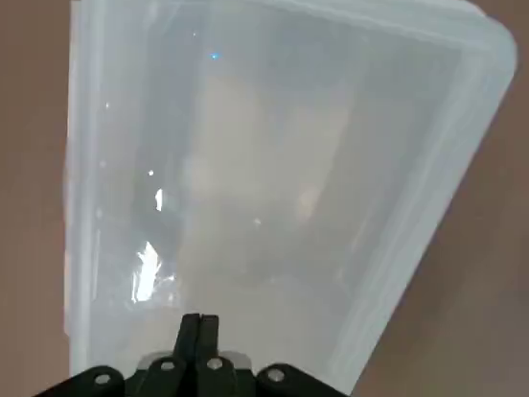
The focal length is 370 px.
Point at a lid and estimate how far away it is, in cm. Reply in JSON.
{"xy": [271, 160], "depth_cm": 25.2}
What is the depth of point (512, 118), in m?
0.251
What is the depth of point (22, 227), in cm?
30.4
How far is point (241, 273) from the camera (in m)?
0.288
